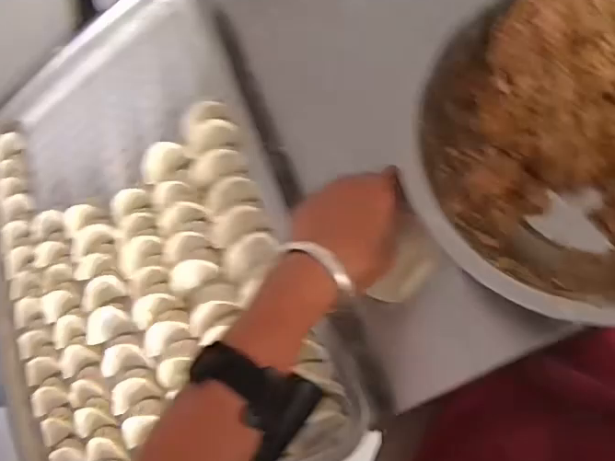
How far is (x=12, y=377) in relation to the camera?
1.898ft

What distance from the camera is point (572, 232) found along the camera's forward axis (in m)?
0.41

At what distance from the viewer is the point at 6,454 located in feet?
1.86

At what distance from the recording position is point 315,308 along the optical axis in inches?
13.61

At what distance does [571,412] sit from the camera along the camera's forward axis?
0.44 metres

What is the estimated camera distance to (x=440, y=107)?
421 millimetres

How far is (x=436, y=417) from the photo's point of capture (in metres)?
0.50
